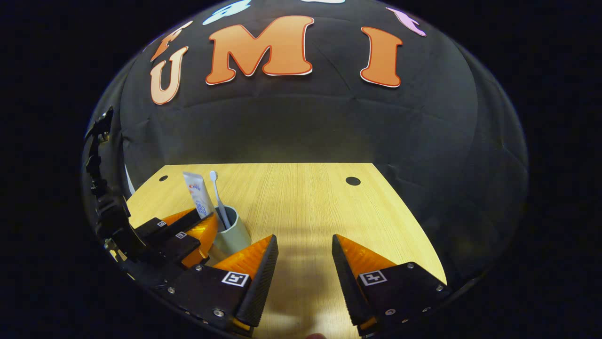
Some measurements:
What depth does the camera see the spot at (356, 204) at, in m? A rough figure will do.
I'd say 0.40 m.
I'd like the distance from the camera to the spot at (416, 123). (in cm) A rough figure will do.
It's roughly 43 cm from the lens.
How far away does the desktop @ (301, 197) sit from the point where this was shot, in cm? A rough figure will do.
Roughly 43 cm.
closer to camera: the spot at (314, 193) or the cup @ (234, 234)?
The cup @ (234, 234), it seems.
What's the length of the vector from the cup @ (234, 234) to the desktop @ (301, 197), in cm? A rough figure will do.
That's roughly 23 cm.
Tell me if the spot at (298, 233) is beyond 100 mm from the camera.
yes
